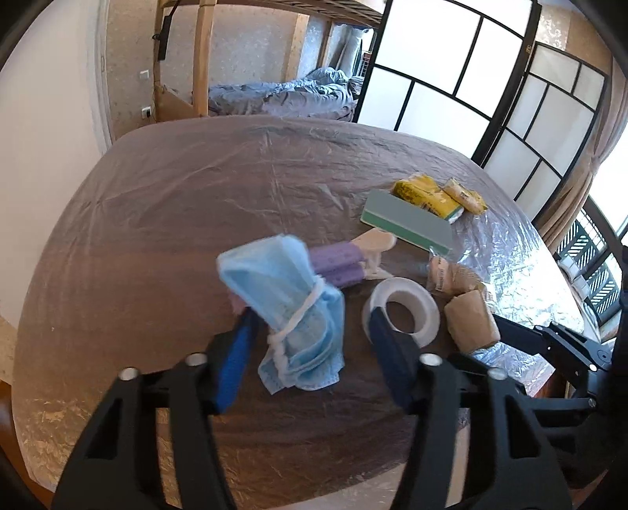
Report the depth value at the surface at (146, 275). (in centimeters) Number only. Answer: 13.7
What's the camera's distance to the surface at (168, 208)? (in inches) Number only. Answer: 7.0
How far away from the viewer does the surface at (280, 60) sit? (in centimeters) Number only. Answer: 216.0
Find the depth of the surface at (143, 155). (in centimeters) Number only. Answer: 22.4
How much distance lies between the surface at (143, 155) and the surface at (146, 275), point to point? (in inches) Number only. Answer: 7.4
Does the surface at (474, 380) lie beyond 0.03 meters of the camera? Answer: Yes.
